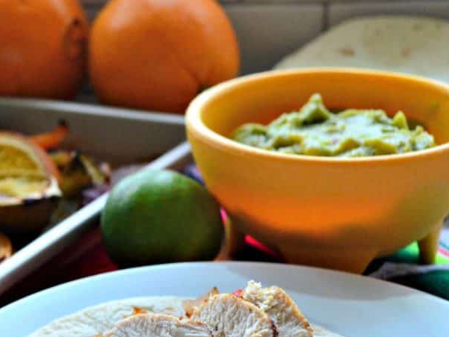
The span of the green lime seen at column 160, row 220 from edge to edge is 5.6 cm.
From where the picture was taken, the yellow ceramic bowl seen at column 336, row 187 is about 57.2 cm away.
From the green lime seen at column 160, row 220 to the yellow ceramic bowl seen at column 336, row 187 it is 8.7 cm.
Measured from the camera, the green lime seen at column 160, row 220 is 62.1 cm away.
